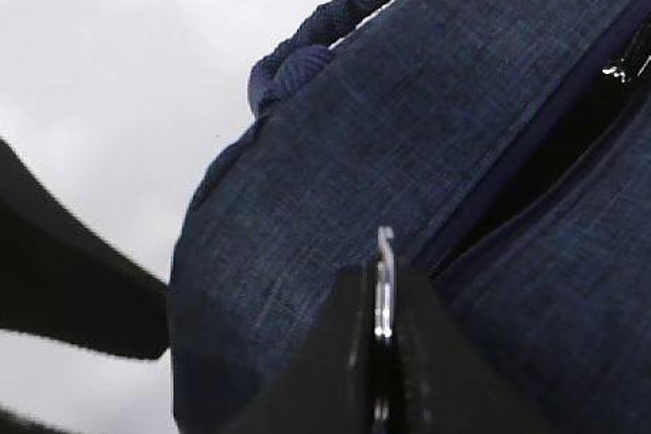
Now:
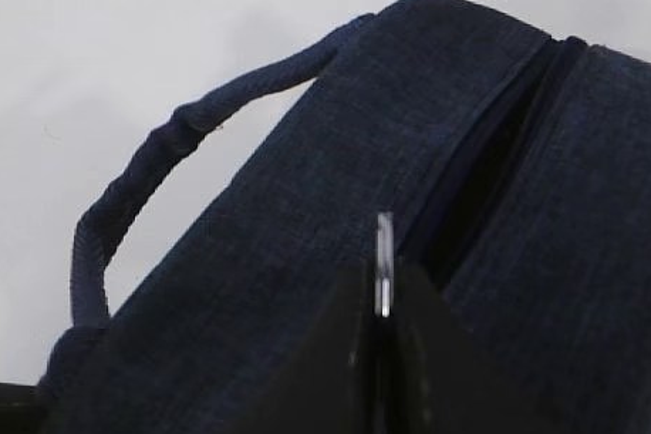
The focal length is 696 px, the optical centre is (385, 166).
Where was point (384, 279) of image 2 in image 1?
on the gripper
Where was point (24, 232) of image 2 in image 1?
[125, 84]
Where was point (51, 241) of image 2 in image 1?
[148, 97]
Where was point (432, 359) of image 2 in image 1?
on the gripper
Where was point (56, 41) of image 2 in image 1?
out of view
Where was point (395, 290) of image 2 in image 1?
on the gripper
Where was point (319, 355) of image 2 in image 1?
on the gripper
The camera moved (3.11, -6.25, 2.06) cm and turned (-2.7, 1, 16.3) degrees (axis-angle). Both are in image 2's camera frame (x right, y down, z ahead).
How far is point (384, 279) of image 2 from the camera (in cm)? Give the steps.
Same point in image 1: it moves with the camera, so can't triangulate
Depth ≈ 11.0 cm
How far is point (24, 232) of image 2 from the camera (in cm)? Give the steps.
Same point in image 1: (125, 84)
Lens distortion: small
Corrected for the turn = (125, 84) rotated by (2.7, -1, -16.3) degrees = (93, 129)
Parallax in y = 129 - 232 = -103 px
Pixels from centre = 129 - 166 = -37 px
Depth = (focal length · move down - pixels from centre · move ahead) / parallax = (696 · (-6.25) - (-37) · 2.06) / (-103) = (-4350 - (-76.22)) / (-103) = -4273.78 / (-103) = 41.5 cm
